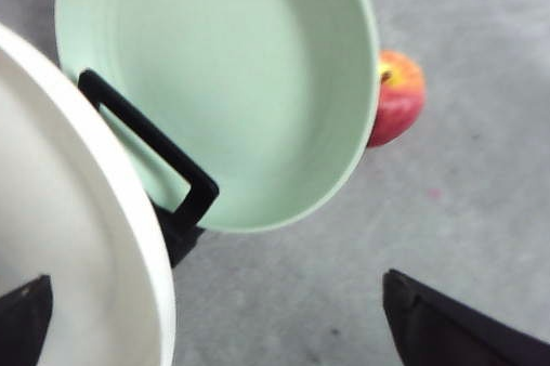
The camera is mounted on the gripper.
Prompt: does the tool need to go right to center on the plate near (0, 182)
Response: no

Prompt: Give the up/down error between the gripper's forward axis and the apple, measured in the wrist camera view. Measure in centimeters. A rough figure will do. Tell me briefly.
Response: Around 2 centimetres up, I think.

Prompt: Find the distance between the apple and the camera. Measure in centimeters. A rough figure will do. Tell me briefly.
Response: It's about 37 centimetres away.

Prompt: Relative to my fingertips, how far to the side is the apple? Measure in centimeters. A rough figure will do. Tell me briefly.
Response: 14 centimetres to the right, approximately.

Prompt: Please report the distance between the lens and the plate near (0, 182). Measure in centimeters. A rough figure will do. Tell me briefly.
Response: 20 centimetres.

